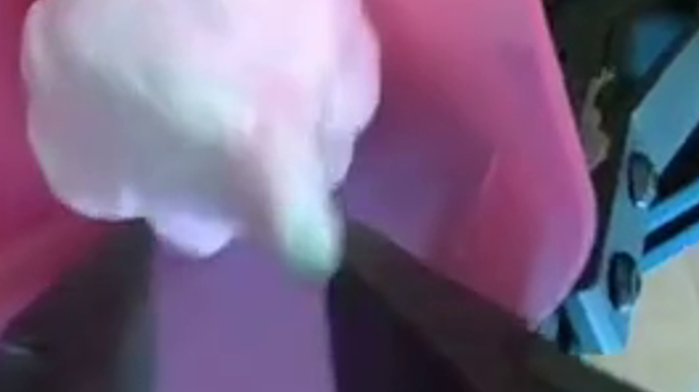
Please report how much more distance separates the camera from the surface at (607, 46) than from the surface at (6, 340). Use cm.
Something like 10.4 centimeters.

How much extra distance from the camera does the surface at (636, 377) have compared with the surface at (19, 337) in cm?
Around 20.1 centimeters deeper.

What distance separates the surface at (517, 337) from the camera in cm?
7.6 centimeters.

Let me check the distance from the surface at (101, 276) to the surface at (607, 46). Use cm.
The distance is about 12.2 centimeters.

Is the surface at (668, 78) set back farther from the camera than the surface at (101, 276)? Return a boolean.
True

